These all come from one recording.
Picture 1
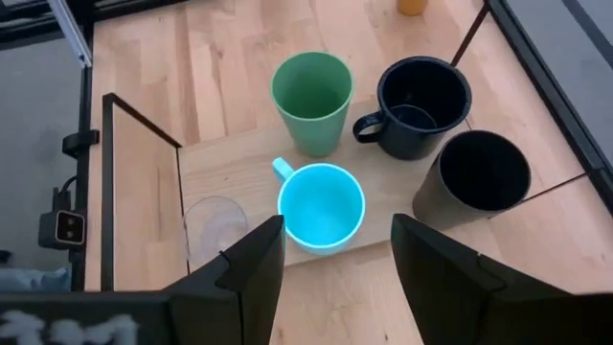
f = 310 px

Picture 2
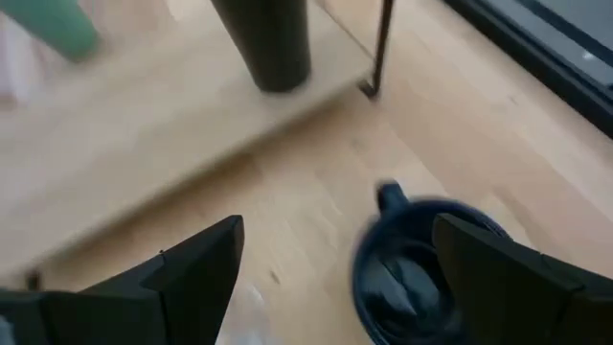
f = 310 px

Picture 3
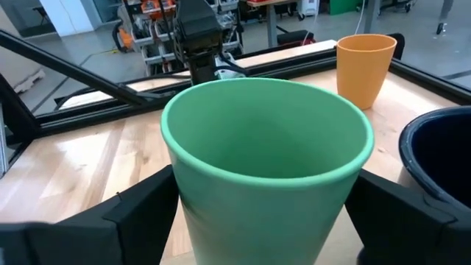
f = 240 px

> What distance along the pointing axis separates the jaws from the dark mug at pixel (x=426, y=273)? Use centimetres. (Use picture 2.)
roughly 11.2 cm
